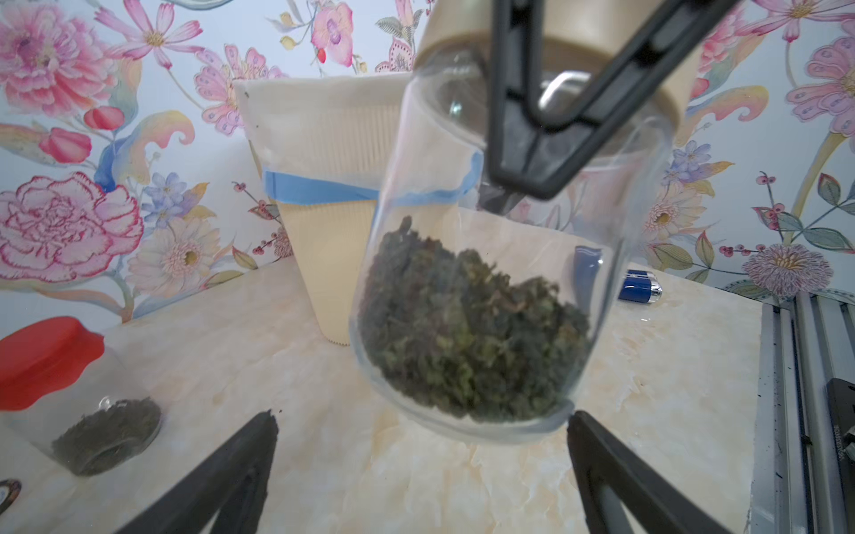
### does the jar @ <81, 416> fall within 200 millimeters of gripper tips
no

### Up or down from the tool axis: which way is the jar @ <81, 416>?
down

